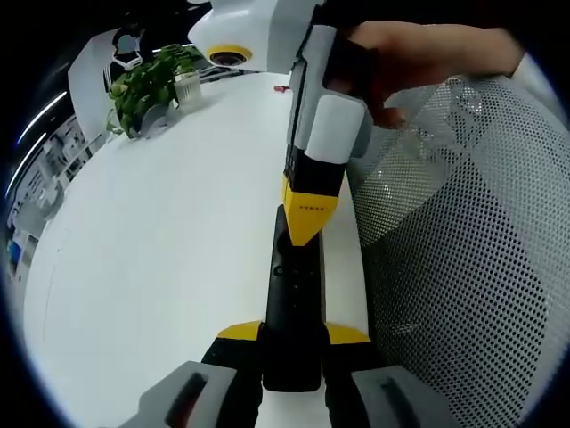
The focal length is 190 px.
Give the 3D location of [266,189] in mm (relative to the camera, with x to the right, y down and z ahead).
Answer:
(-32, -46, 213)

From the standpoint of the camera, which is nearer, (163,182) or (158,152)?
(163,182)

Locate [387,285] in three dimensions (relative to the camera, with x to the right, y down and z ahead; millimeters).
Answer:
(87, 53, 156)

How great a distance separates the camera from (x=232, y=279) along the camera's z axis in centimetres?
14.9

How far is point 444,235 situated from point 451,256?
1.9 centimetres

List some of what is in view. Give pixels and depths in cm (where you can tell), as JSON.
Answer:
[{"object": "black remote control", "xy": [294, 299], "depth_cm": 11.3}, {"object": "leafy green plant", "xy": [146, 85]}]

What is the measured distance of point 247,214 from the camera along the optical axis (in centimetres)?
19.1

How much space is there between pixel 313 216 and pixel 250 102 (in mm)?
510

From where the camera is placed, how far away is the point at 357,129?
0.069 meters

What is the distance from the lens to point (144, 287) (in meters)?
0.139

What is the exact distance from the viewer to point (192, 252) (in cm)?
16.4

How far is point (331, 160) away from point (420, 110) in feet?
0.500

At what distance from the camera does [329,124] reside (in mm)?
68

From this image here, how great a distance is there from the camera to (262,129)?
31.6cm

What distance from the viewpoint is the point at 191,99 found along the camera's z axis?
429 millimetres

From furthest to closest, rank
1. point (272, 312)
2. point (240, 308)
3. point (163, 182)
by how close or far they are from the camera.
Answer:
1. point (163, 182)
2. point (240, 308)
3. point (272, 312)

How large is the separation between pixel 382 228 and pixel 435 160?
9.0 cm

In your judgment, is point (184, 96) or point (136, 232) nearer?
point (136, 232)
